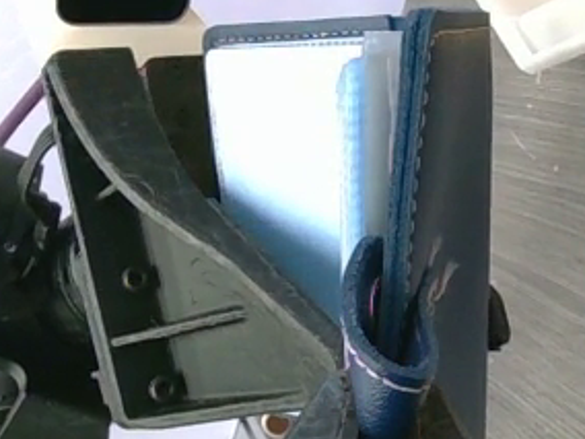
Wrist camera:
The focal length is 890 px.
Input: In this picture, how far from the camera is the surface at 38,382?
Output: 33.7 centimeters.
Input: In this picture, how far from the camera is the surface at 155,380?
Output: 23.2 centimeters.
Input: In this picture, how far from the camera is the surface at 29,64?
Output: 72.3 centimeters.
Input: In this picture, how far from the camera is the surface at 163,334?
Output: 23.2 centimeters.
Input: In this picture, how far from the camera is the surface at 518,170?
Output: 49.3 centimeters.
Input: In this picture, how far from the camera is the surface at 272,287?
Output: 19.4 centimeters.
